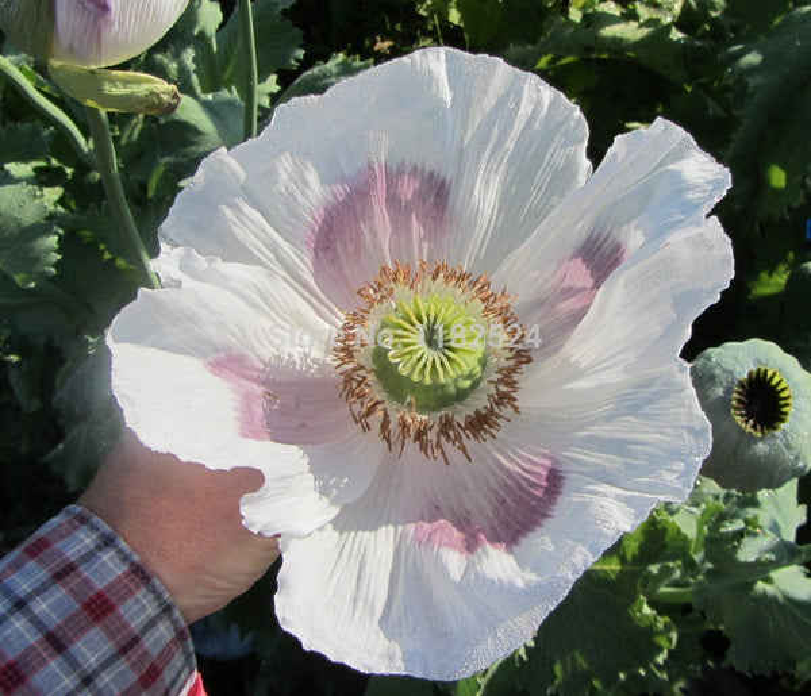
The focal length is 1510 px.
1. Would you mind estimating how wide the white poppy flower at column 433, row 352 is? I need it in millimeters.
About 139 mm.
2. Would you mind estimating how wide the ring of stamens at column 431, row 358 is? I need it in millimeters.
About 45 mm.
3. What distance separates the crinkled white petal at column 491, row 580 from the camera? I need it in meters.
The crinkled white petal at column 491, row 580 sits about 0.324 m away.
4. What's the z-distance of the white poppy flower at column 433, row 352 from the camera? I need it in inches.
14.1 in.
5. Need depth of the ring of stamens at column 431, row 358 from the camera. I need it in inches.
I'd estimate 14.1 in.
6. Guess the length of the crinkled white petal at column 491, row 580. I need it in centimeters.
It measures roughly 9.9 cm.
